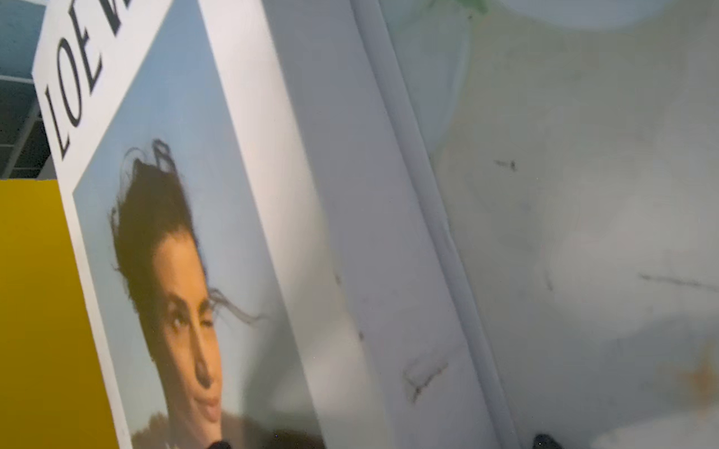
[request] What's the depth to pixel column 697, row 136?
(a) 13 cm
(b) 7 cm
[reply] (b)
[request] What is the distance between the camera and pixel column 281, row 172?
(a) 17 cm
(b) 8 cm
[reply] (b)
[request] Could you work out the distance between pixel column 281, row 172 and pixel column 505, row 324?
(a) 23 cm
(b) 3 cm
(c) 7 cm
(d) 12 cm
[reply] (c)
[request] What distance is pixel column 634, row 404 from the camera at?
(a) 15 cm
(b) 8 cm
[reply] (b)
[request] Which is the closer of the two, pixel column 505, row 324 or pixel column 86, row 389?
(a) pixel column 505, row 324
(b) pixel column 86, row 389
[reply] (a)
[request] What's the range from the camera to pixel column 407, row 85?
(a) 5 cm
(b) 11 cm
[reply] (b)
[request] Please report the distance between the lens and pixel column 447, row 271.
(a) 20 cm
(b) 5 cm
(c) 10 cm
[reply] (c)
